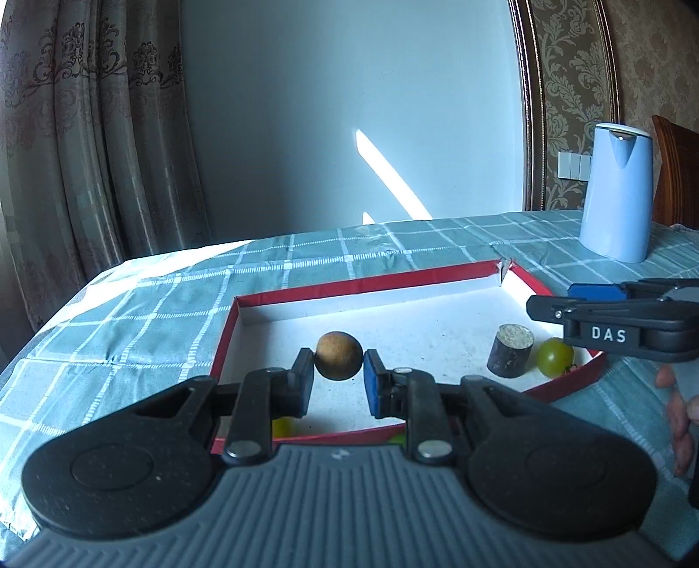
<question>depth from camera for the point at (211, 400)
Options: 8.5 centimetres | 5.5 centimetres</question>
<answer>8.5 centimetres</answer>
<question>Quick check: how far is the point at (529, 48) from the point at (179, 159)?
Options: 133.7 centimetres | 282.8 centimetres</question>
<answer>133.7 centimetres</answer>
<question>How far is it from the point at (471, 129) over to the point at (258, 133)?
Options: 153.1 centimetres | 76.3 centimetres | 38.0 centimetres</question>
<answer>76.3 centimetres</answer>
<question>Which would the camera see as farther away: the point at (529, 48) or the point at (258, 133)?
Options: the point at (258, 133) | the point at (529, 48)</question>
<answer>the point at (258, 133)</answer>
<question>I'd like to know which is nearer the camera: the point at (450, 32) or the point at (80, 211).
Options: the point at (80, 211) | the point at (450, 32)</question>
<answer>the point at (80, 211)</answer>
<question>How far away does the point at (179, 159) sit from the point where this was shot?
Options: 452.9 centimetres | 225.5 centimetres | 112.3 centimetres</question>
<answer>112.3 centimetres</answer>
